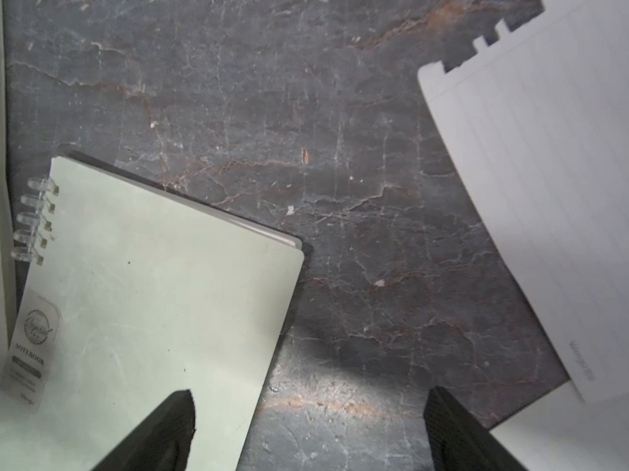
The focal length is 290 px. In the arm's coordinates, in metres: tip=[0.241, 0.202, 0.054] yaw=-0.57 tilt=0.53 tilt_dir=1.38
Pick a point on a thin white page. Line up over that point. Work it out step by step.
Thin white page: at (580, 117)
Spot straight below the gripper: (329, 367)
Error right in the picture ≈ 0.100 m
Error up in the picture ≈ 0.101 m
Picture right, in the arm's axes = (cos(yaw), sin(yaw)) = (cos(-0.57), sin(-0.57)) = (0.842, -0.540)
Picture up, in the arm's axes = (-sin(yaw), cos(yaw)) = (0.540, 0.842)
Move = error right × picture right + error up × picture up = 0.100 × (0.842, -0.540) + 0.101 × (0.540, 0.842) = (0.139, 0.031) m
Goal = tip + move = (0.241, 0.202) + (0.139, 0.031) = (0.380, 0.233) m
Length of the move = √(0.139² + 0.031²) = 0.142 m
Lined up already (within 0.02 m)? 0.142 ≥ 0.02, so no
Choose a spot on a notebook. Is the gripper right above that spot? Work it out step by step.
Notebook: at (161, 284)
Spot straight below the gripper: (329, 367)
Error right in the picture ≈ -0.089 m
Error up in the picture ≈ 0.035 m
Picture right, in the arm's axes = (cos(yaw), sin(yaw)) = (cos(-0.57), sin(-0.57)) = (0.842, -0.540)
Picture up, in the arm's axes = (-sin(yaw), cos(yaw)) = (0.540, 0.842)
Move = error right × picture right + error up × picture up = -0.089 × (0.842, -0.540) + 0.035 × (0.540, 0.842) = (-0.056, 0.078) m
Goal = tip + move = (0.241, 0.202) + (-0.056, 0.078) = (0.185, 0.280) m
Length of the move = √((-0.056)² + 0.078²) = 0.096 m
Lined up (within 0.02 m)? 0.096 ≥ 0.02, so no
